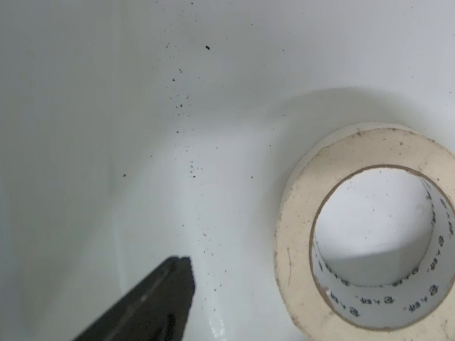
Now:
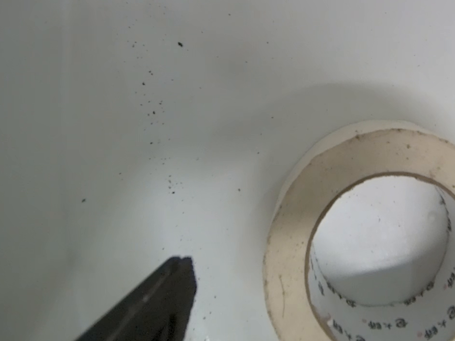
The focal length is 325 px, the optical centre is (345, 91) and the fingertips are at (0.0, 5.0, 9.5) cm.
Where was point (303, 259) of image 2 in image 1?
[308, 235]
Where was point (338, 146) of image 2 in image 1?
[342, 140]
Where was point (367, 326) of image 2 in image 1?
[359, 301]
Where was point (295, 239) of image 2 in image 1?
[302, 218]
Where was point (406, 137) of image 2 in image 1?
[400, 136]
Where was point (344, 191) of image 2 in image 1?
[346, 178]
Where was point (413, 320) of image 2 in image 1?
[399, 298]
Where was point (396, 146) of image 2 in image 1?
[391, 143]
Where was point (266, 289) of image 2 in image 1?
[275, 259]
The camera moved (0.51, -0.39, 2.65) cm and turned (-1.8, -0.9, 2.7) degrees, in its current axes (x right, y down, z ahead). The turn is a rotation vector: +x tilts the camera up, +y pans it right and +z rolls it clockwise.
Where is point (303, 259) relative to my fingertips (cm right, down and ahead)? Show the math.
Same point in image 1: (308, 235)
Lens distortion: small
With the camera's turn undone = (308, 235) rotated by (1.8, 0.9, -2.7) degrees = (320, 224)
Shift in y = 224 - 259 = -35 px
Pixels from centre = 224 - 91 = 133 px
Depth = (focal length * move down - pixels from centre * move ahead) / shift = (325 * (-0.39) - 133 * 2.65) / (-35) = (-126.75 - 352.45) / (-35) = -479.2 / (-35) = 13.7 cm
Right of the camera: about -1.8 cm
Down from the camera: about 6.7 cm
Offset = (right, down, depth) - fingertips = (-1.8, 6.7, 13.7) - (0.0, 5.0, 9.5) = (-1.8, 1.7, 4.2) cm
If I closed now, would that point be between the fingertips? no
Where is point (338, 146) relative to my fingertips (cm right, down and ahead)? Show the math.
Same point in image 1: (342, 140)
Lens distortion: small
With the camera's turn undone = (342, 140) rotated by (1.8, 0.9, -2.7) degrees = (349, 130)
Shift in y = 130 - 146 = -16 px
Pixels from centre = 130 - 91 = 39 px
Depth = (focal length * move down - pixels from centre * move ahead) / shift = (325 * (-0.39) - 39 * 2.65) / (-16) = (-126.75 - 103.35) / (-16) = -230.1 / (-16) = 14.4 cm
Right of the camera = (x - centre x) * depth / focal length = (338 - 345) * 14.4 / 325 = -0.3 cm
Down from the camera = (y - centre y) * depth / focal length = (146 - 91) * 14.4 / 325 = 2.4 cm
Offset = (right, down, depth) - fingertips = (-0.3, 2.4, 14.4) - (0.0, 5.0, 9.5) = (-0.3, -2.6, 4.9) cm
If I closed now, would that point be between the fingertips? no
